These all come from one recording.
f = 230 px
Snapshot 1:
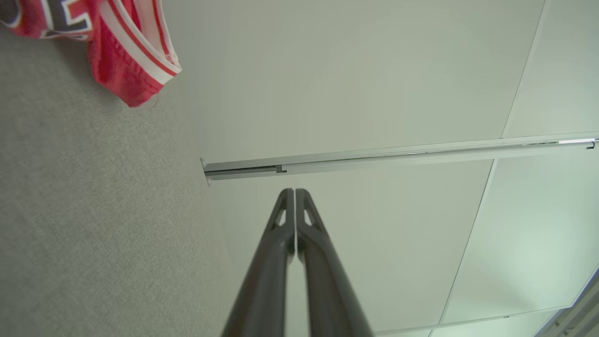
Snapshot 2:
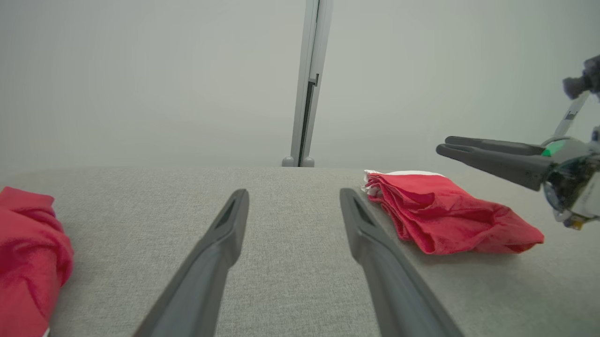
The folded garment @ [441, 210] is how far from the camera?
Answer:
Roughly 25.1 centimetres from the viewpoint.
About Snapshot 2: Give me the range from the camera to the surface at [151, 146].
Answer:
The surface at [151, 146] sits about 66.7 centimetres away.
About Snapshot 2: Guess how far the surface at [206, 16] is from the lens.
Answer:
That's 53.9 centimetres.
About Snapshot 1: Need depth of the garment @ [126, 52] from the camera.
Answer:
Somewhere near 15.3 centimetres.
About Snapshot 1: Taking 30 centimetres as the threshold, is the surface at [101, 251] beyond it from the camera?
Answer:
No
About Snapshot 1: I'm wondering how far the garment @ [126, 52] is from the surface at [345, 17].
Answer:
Close to 58.8 centimetres.
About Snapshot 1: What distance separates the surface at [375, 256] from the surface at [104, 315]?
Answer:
Roughly 98.2 centimetres in a straight line.
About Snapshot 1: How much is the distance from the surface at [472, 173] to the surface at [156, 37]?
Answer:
I'd say 100.0 centimetres.
